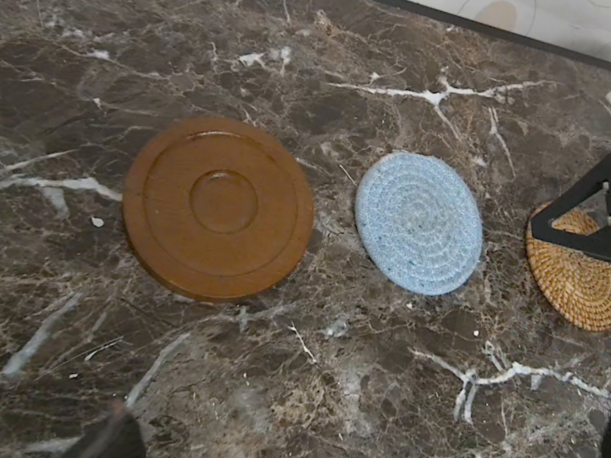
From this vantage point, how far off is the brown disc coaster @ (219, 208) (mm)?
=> About 290 millimetres.
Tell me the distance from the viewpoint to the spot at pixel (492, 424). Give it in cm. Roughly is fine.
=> About 30 centimetres.
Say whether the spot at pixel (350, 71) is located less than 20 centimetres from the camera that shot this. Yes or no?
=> No.
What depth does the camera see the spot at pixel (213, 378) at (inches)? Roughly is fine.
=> About 10 inches.
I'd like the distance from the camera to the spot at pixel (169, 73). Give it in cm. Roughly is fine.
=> About 32 centimetres.
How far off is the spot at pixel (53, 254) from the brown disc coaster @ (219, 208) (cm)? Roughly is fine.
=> About 8 centimetres.
